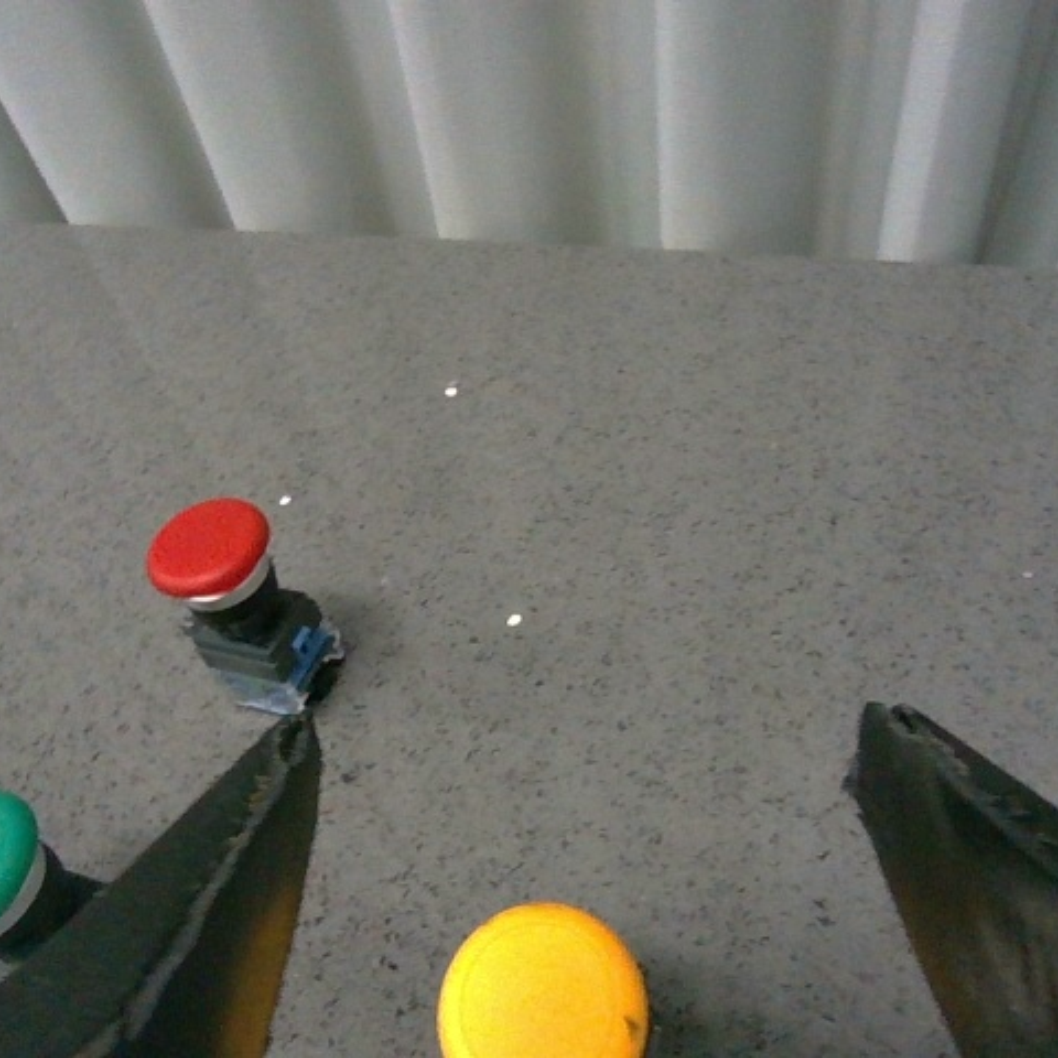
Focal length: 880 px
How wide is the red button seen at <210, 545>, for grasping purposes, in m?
I'd put it at 0.037 metres.
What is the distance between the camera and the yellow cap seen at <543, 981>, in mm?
Estimated at 162 millimetres.
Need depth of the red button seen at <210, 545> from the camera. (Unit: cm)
Roughly 26.3 centimetres.
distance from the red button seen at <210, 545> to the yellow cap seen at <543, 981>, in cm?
Around 15.9 centimetres.
